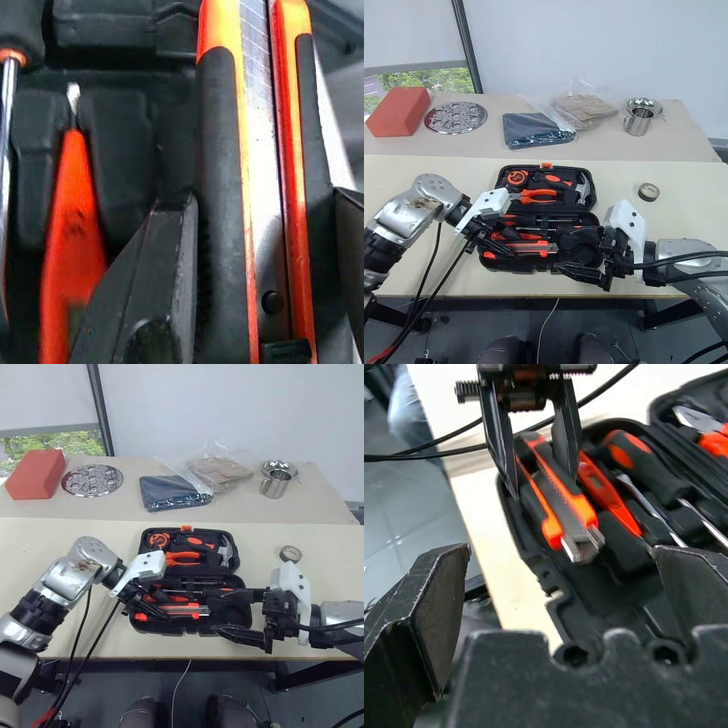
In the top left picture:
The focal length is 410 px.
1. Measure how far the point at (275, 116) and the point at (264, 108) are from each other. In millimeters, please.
4 mm or so.
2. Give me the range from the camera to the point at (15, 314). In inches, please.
4.6 in.
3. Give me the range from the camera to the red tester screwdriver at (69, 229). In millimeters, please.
122 mm from the camera.
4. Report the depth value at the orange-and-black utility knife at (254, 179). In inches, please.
3.8 in.
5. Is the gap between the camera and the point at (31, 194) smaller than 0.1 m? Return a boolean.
False
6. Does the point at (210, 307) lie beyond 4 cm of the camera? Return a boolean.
True
